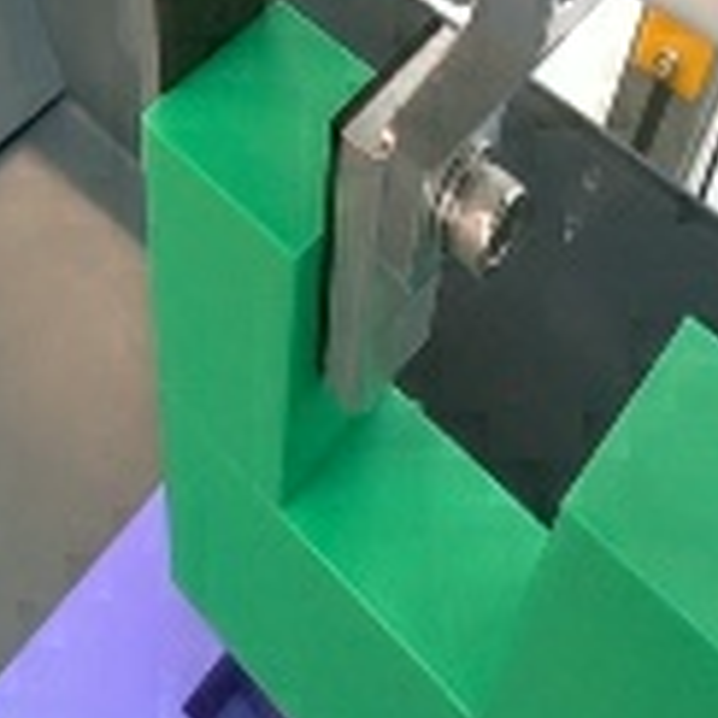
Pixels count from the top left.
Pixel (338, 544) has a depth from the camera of 15 cm.
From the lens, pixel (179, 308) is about 15 cm away.
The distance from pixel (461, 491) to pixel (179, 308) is 5 cm.
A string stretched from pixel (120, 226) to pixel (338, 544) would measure 43 cm.
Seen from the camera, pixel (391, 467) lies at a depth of 16 cm.
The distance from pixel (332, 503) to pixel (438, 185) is 6 cm.
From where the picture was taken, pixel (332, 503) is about 16 cm away.
